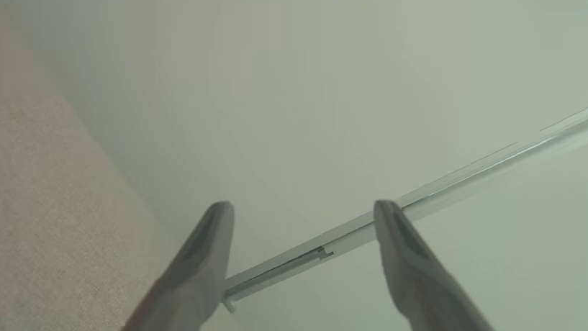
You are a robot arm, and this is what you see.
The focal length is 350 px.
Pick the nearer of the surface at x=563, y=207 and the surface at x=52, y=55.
The surface at x=52, y=55.
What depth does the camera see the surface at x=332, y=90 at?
661 millimeters.
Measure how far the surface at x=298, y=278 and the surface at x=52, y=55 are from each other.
633 millimeters.
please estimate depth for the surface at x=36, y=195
261 millimeters.
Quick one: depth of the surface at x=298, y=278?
806 millimeters.
